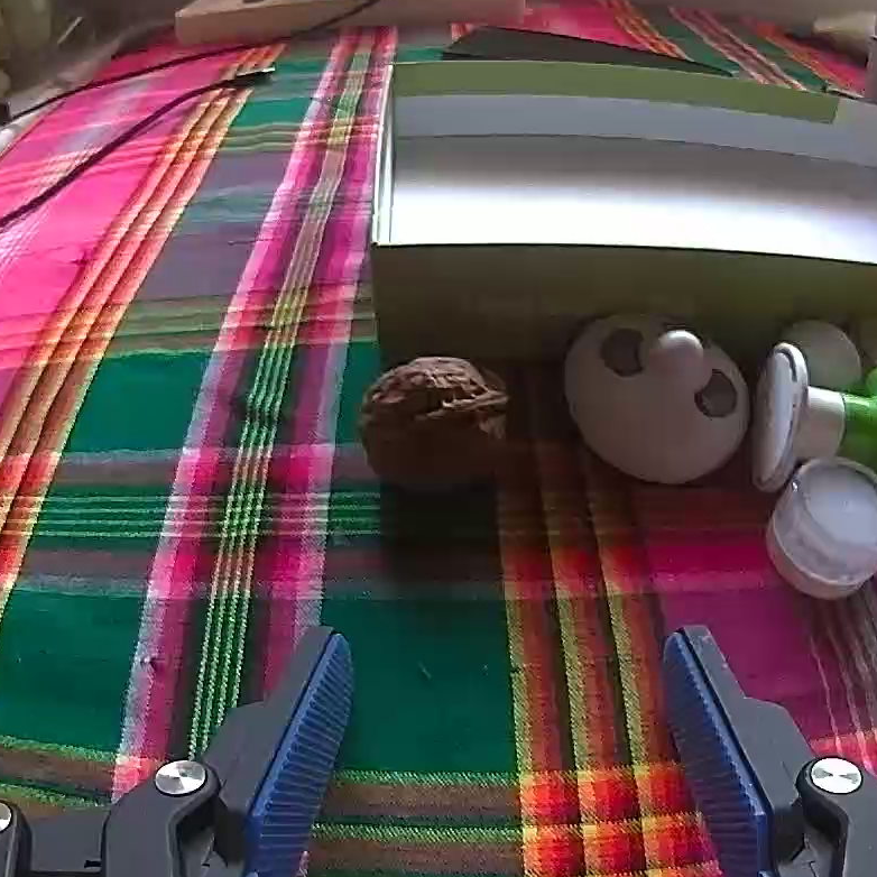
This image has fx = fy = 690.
If this image were mirrored top-to-bottom, would the green-and-white spool then be to the left or right of the large brown nut @ (x=433, y=416)?
Answer: right
Is the green-and-white spool closer to the image's left edge than to its right edge?
Answer: no
If the robot kept only the left half of the image, would the white spotted ball still be visible?
Answer: no
If this photo were mirrored horizontally, would the white spotted ball appear to the left or right of the large brown nut @ (x=433, y=416)?
Answer: left
